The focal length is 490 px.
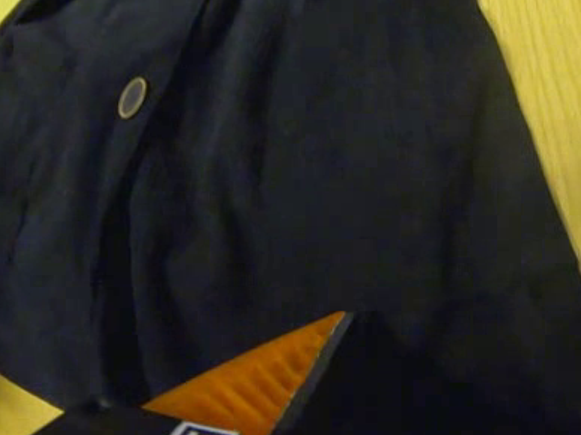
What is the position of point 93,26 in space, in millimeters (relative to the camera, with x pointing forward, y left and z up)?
(292, 143, 133)

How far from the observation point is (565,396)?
0.430 ft

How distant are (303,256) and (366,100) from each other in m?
0.075

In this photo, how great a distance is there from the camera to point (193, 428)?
9.0 centimetres

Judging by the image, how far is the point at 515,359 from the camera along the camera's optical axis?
0.465 feet

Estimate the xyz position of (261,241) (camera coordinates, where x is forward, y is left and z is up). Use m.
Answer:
(0.191, 0.012, -0.010)

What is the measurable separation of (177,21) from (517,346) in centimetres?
23.7

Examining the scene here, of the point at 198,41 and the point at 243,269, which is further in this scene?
the point at 198,41

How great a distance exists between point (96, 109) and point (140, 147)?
0.049 meters

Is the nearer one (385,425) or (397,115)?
(385,425)

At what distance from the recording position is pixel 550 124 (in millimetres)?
166

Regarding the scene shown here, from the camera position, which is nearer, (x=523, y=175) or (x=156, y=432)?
(x=156, y=432)

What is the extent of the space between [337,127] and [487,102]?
0.201ft

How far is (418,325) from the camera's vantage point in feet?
0.515

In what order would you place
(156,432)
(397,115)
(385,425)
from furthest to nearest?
(397,115)
(385,425)
(156,432)

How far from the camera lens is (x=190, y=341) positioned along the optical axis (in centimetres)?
18.5

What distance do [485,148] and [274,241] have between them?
8.9cm

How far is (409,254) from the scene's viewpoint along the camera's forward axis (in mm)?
167

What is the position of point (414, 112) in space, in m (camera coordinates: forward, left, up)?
(0.185, -0.048, 0.047)

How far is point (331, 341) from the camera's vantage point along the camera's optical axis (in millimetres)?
136

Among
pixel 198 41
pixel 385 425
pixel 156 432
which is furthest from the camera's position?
pixel 198 41

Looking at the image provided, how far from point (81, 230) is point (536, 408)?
20.1 cm

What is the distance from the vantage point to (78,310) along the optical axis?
0.672 feet
